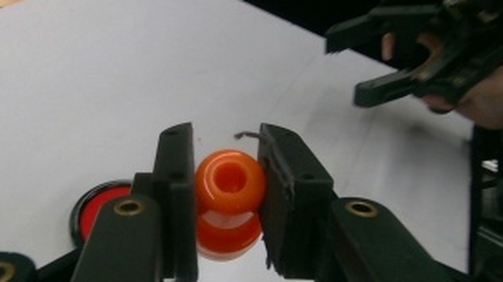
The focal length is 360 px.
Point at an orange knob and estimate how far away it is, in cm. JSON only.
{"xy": [228, 173], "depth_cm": 10.5}
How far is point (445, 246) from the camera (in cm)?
29.0
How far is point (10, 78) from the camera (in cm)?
30.9
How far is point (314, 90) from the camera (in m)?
0.40
